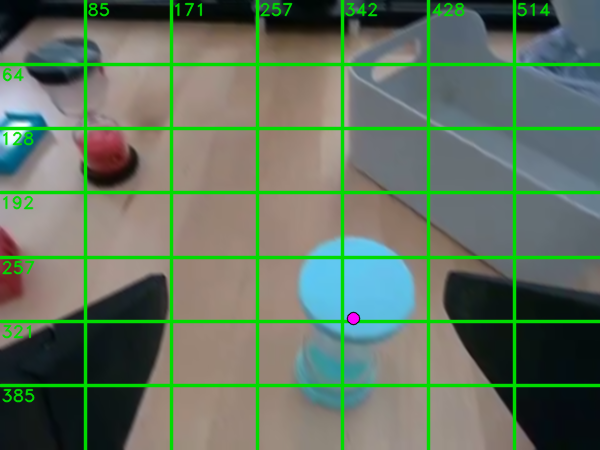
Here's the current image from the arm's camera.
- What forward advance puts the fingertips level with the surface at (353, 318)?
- 29 millimetres
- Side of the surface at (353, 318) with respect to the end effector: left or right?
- right
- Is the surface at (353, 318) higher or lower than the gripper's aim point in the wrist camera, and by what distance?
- down by 27 millimetres
